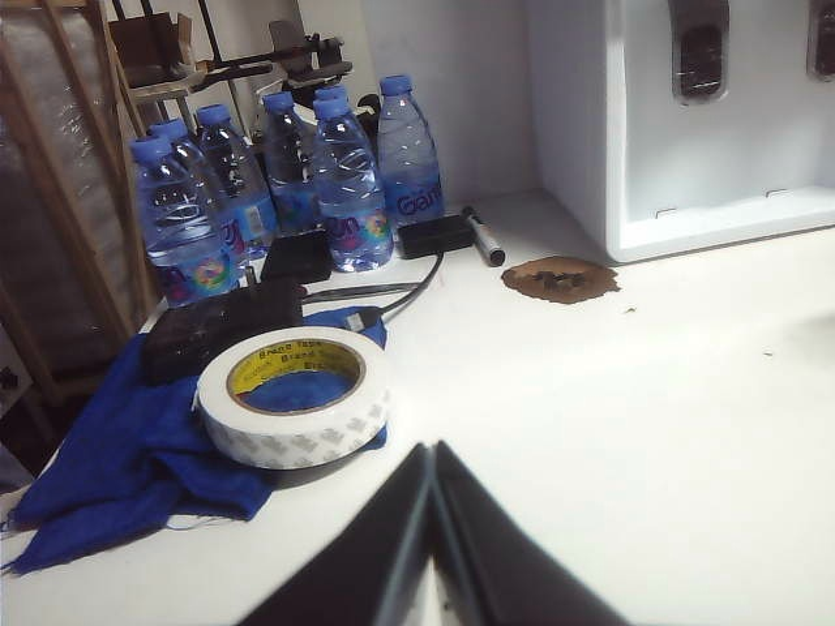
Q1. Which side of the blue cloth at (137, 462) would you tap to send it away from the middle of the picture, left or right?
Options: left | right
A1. right

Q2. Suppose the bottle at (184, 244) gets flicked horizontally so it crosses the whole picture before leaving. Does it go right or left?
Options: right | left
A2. right

